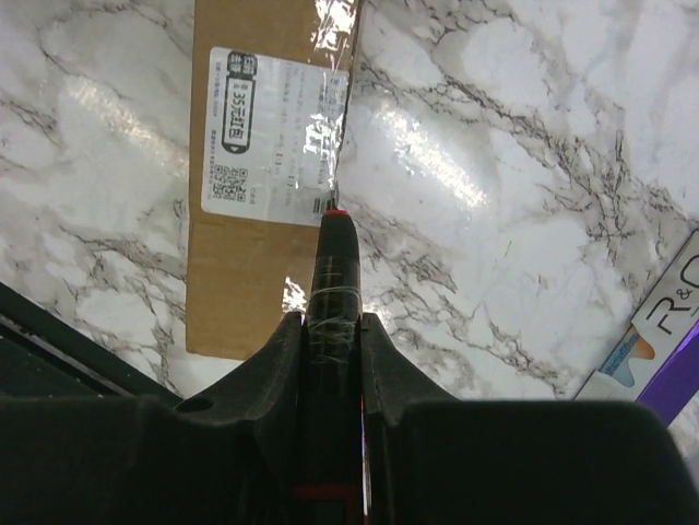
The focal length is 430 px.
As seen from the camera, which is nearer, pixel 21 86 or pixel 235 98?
pixel 235 98

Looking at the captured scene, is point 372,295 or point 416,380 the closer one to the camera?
point 416,380

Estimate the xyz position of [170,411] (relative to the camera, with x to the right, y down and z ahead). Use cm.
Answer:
(-1.5, 1.2, 3.4)

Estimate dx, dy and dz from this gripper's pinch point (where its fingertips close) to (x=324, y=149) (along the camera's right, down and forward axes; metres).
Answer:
(-0.007, -0.076, 0.060)

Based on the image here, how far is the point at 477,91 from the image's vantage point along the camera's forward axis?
0.899ft

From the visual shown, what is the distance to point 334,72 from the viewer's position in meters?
0.199

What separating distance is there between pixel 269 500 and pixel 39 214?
12.01 inches

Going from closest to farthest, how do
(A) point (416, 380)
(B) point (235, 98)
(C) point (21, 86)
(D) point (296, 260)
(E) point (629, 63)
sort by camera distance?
(A) point (416, 380) < (B) point (235, 98) < (D) point (296, 260) < (C) point (21, 86) < (E) point (629, 63)

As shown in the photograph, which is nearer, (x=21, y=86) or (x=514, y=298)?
(x=21, y=86)

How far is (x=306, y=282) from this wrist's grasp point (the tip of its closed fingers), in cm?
8.3

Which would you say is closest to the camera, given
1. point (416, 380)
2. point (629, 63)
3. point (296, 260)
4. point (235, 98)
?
point (416, 380)

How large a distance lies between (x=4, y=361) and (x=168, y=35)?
26.5 centimetres

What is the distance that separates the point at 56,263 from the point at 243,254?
0.537 ft

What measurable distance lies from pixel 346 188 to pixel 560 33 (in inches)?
6.52

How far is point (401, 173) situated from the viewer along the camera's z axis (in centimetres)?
28.9

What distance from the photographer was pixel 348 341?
0.115m

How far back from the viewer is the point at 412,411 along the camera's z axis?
0.033 meters

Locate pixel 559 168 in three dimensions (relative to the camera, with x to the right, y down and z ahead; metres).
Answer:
(0.144, -0.066, 0.296)

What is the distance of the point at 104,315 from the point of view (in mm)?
309

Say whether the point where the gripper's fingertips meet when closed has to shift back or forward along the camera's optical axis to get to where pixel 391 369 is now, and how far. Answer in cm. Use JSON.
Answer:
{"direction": "back", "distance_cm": 5.6}

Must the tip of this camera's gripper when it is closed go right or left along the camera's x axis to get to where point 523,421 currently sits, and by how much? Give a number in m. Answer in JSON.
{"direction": "right", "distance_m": 0.019}

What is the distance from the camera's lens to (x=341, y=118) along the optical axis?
20.6 centimetres

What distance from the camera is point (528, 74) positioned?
27.3cm

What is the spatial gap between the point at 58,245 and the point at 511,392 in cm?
36.1

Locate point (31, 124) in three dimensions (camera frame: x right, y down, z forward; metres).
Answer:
(-0.198, -0.087, 0.261)

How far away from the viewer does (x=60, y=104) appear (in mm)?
259

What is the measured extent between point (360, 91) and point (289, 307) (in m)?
0.143
